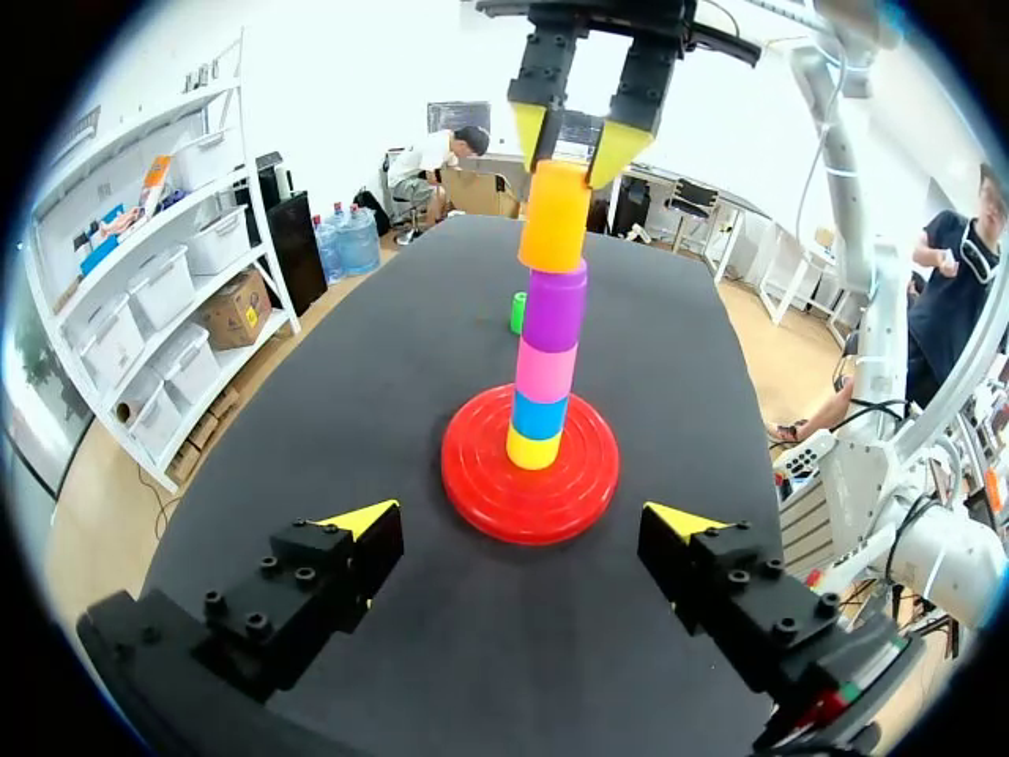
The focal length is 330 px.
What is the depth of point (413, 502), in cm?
27.9
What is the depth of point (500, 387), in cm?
35.8
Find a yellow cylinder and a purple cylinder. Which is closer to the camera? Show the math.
Yellow cylinder: pixel (558, 193), depth ≈ 13.3 cm
Purple cylinder: pixel (555, 300), depth ≈ 17.7 cm
Comparison: 13.3 < 17.7
Closer to the camera: yellow cylinder
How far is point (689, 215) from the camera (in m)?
1.971
